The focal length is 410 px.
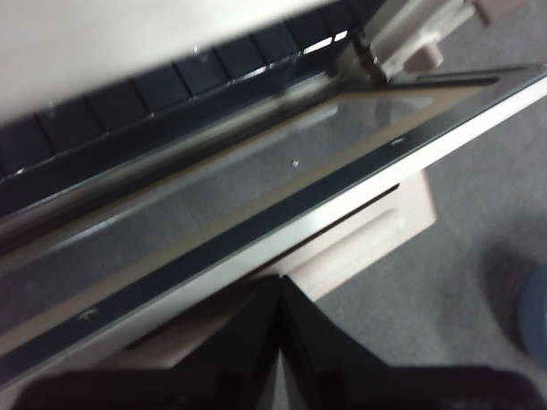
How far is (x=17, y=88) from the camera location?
99mm

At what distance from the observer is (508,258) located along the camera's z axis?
0.36m

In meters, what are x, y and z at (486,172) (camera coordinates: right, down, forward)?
(0.194, -0.030, 0.373)

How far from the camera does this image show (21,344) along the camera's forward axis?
11.6 cm

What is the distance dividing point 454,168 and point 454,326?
0.451 feet

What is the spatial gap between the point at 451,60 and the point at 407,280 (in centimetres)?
20.9

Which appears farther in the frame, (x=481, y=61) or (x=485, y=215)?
(x=481, y=61)

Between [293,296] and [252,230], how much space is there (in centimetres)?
2.6

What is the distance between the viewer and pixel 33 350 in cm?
11.1

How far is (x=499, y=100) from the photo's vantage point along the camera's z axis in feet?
0.48

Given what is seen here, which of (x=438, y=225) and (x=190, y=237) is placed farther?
(x=438, y=225)

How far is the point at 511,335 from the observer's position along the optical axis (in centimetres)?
35.4

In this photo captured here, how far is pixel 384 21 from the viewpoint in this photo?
0.24 metres

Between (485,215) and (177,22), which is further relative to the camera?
(485,215)

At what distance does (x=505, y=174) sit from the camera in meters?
0.38

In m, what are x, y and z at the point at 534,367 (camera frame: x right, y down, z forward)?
(0.229, 0.143, 0.355)

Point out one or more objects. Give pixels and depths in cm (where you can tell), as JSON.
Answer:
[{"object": "handle", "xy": [361, 242], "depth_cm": 15.9}, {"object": "door glass", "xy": [253, 198]}]

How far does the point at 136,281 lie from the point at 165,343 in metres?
0.02
